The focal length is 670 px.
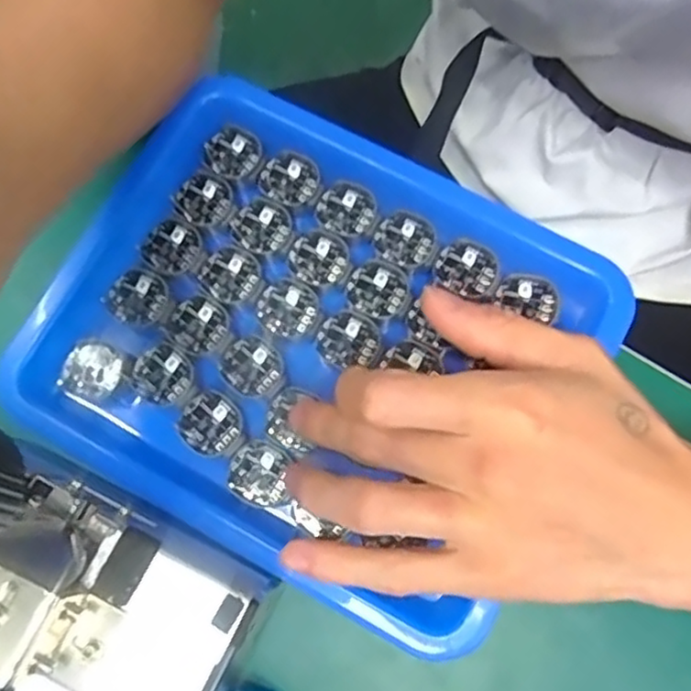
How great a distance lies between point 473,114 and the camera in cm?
50.5

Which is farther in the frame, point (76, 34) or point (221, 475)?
point (221, 475)

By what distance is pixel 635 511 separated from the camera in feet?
0.697

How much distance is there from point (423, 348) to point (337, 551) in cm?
9.4

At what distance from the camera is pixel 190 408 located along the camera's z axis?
0.278 metres

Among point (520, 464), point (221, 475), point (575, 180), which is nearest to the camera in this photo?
point (520, 464)

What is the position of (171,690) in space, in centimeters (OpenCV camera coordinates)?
(-4.9, 9.8, 19.1)

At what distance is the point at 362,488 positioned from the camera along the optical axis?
8.38 inches

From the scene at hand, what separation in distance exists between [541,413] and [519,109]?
331mm

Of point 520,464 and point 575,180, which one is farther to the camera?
point 575,180

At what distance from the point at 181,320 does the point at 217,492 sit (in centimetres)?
7.4

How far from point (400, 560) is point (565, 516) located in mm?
55

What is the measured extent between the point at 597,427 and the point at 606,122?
1.036ft

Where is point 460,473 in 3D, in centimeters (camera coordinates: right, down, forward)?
(3.6, 4.0, 21.1)

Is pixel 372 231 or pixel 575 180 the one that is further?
pixel 575 180

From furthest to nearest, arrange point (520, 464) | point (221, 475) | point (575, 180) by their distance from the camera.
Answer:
point (575, 180) > point (221, 475) > point (520, 464)

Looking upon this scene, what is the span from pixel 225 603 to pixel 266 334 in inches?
4.67

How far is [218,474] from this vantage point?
0.271 meters

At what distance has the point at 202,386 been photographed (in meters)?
0.280

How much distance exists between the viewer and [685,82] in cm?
34.7

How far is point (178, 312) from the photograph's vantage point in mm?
286

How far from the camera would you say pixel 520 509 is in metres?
0.207

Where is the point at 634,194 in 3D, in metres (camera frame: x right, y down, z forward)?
(0.204, -0.106, 0.465)
